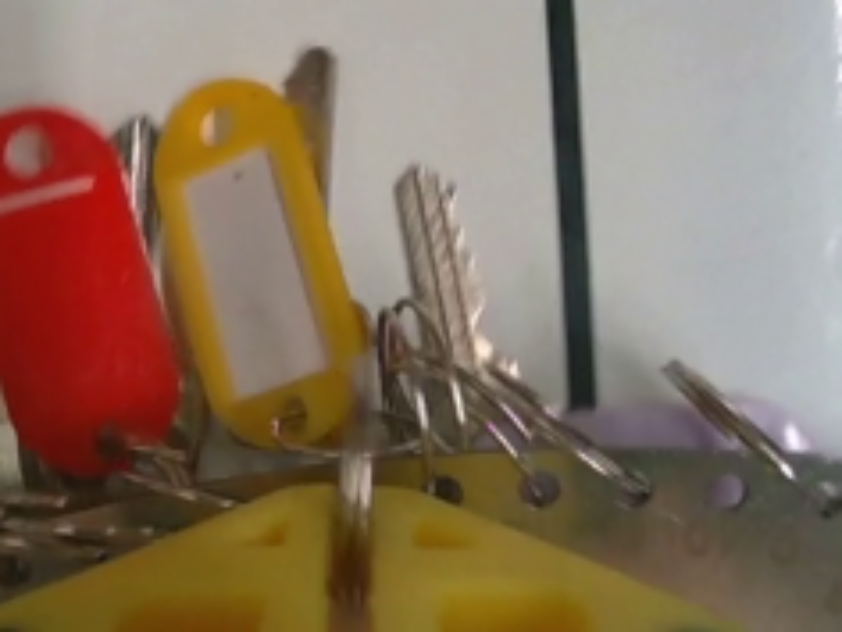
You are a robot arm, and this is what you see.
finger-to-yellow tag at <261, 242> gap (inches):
2
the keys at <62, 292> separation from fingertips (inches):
2
